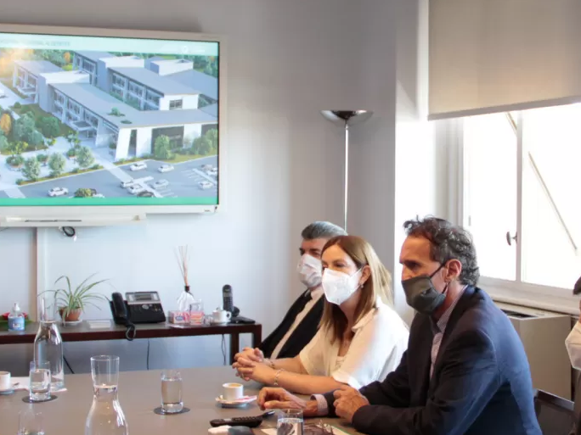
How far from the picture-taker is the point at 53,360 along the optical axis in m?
3.70

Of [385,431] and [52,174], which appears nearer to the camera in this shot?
[385,431]

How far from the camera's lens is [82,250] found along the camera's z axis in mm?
5949

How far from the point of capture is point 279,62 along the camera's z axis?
6.35m

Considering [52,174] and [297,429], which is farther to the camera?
[52,174]

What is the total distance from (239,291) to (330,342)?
2.55 m

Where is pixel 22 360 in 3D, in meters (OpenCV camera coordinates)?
(-1.57, 0.85, 5.87)

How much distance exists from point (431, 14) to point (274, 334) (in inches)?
93.8

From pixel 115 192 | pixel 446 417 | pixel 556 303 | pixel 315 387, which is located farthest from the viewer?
pixel 115 192

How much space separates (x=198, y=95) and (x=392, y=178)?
1.29 metres

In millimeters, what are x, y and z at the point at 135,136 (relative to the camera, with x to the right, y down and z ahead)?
(-921, -481, 5925)

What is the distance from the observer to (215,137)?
609cm

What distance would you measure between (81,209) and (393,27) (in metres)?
2.18

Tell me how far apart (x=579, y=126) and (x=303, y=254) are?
1.56m

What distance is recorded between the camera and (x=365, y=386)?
3412 mm

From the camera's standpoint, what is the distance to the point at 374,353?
348 centimetres

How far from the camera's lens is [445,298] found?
3073 mm

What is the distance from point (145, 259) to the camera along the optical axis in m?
6.08

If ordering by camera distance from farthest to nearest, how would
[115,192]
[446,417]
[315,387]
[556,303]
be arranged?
[115,192], [556,303], [315,387], [446,417]

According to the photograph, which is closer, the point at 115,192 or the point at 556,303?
the point at 556,303

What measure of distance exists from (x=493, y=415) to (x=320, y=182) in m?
3.73

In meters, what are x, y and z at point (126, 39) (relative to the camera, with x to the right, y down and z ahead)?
(-0.96, -1.05, 5.87)

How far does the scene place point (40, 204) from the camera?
576 centimetres
